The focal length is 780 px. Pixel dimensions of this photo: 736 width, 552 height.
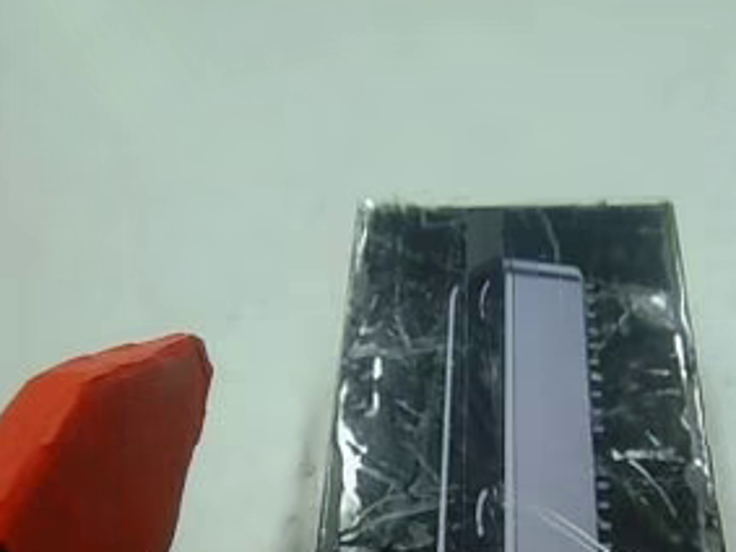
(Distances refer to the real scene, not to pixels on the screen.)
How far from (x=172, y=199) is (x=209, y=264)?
0.070ft

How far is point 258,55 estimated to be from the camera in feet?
0.70

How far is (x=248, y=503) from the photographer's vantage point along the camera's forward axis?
13.3cm

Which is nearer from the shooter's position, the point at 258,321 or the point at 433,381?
the point at 433,381

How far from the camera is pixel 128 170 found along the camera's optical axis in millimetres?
191

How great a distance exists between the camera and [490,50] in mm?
204

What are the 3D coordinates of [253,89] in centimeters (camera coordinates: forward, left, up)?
(20.4, 2.6, 4.3)

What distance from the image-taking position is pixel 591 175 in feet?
0.56

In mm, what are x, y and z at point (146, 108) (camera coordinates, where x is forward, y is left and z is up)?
(205, 51, 38)

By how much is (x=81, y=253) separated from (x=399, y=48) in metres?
0.09

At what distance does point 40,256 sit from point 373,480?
0.10 metres

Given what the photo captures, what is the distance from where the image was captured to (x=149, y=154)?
0.634 feet

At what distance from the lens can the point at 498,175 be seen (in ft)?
0.57

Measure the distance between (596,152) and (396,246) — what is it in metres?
0.07

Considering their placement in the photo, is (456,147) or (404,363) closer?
(404,363)

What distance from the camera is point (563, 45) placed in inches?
7.92

